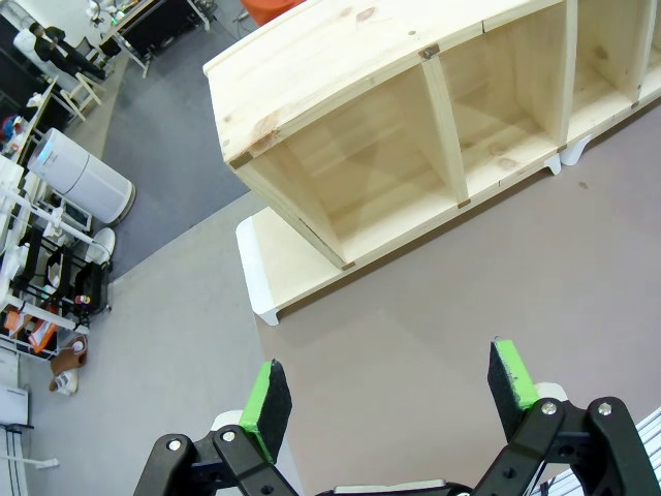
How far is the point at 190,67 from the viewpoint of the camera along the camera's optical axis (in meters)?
3.01

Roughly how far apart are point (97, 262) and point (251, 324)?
1.44m

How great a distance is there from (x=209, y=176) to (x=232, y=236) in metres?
0.53

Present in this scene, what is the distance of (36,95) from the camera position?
9.142 feet

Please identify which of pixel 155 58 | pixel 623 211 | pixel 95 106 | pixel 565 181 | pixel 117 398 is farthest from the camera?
pixel 95 106

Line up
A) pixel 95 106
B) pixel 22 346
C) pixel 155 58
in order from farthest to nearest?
pixel 95 106, pixel 155 58, pixel 22 346

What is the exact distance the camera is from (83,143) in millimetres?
3518

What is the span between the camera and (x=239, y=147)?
1.036 feet

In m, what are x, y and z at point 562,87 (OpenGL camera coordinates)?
(0.291, 0.209, -0.373)

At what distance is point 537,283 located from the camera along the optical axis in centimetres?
47.8

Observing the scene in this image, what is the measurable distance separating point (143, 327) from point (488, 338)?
1975 millimetres

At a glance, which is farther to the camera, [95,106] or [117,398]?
[95,106]

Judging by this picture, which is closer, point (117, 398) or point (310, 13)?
point (310, 13)

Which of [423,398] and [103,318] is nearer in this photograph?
[423,398]

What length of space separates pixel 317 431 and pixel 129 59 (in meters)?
5.34

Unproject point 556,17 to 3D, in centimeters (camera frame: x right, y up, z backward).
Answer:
(24.7, 25.8, -29.5)

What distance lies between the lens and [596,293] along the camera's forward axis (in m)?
0.43

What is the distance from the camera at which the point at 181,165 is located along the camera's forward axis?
7.761 feet

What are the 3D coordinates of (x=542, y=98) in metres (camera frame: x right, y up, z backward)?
(0.301, 0.219, -0.439)

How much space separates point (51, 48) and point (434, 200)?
4773 millimetres

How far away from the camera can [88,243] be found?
2.25 meters

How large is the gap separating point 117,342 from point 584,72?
2.46 m

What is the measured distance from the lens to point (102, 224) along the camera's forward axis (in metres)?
2.52
